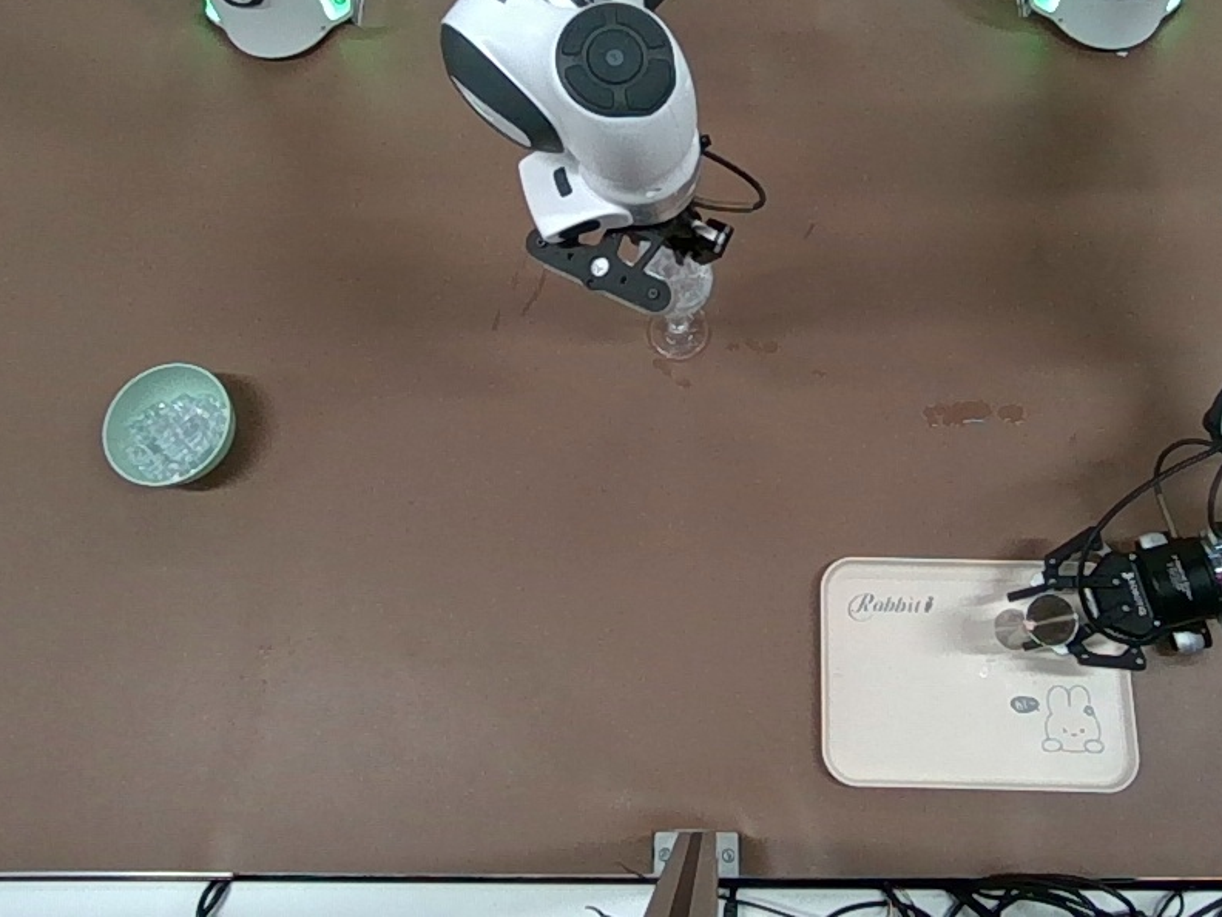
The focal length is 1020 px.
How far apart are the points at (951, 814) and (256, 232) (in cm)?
99.4
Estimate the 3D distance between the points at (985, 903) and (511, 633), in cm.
51.8
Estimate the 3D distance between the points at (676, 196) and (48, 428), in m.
0.841
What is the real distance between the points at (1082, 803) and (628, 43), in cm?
82.6
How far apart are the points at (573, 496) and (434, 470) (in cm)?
15.5
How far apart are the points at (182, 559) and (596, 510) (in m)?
0.439
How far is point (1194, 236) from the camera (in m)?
1.190
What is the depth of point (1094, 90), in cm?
125.5
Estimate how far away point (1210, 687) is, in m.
1.005
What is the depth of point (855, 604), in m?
1.039
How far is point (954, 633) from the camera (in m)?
1.027
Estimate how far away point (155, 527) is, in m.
1.088
